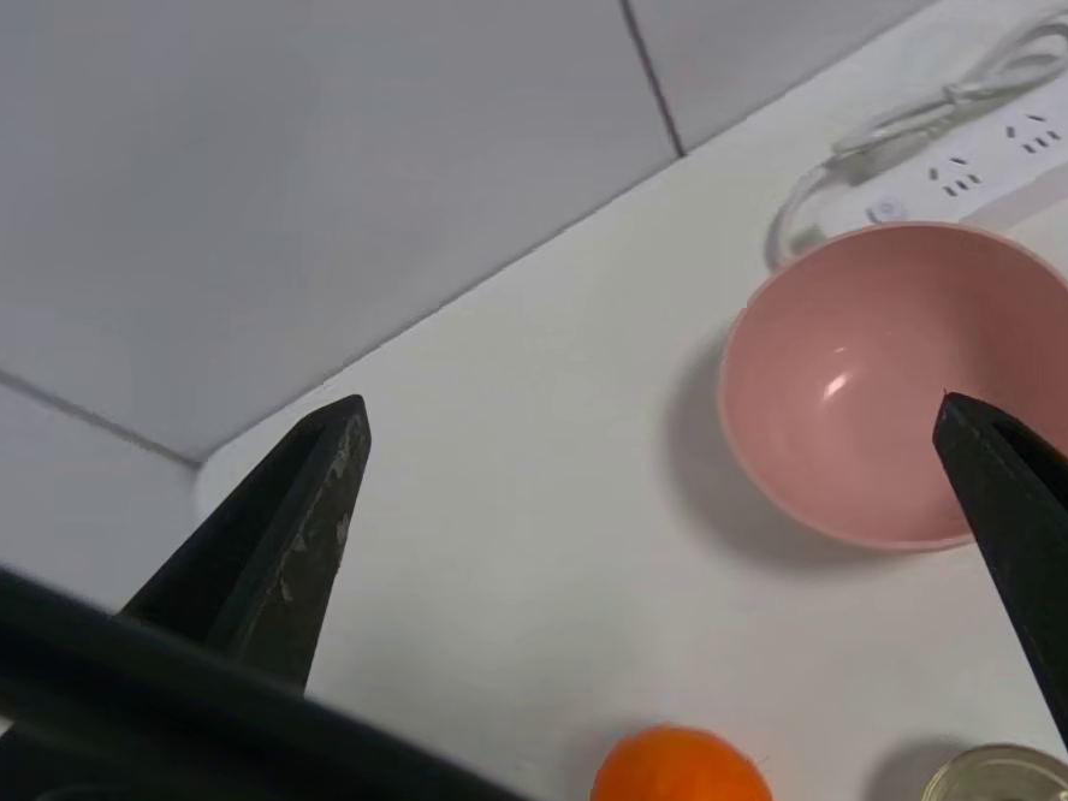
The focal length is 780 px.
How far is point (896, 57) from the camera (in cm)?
47.7
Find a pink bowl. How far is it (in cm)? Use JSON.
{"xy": [915, 310], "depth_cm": 38.5}
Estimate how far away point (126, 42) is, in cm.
33.4
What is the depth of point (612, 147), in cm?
48.4
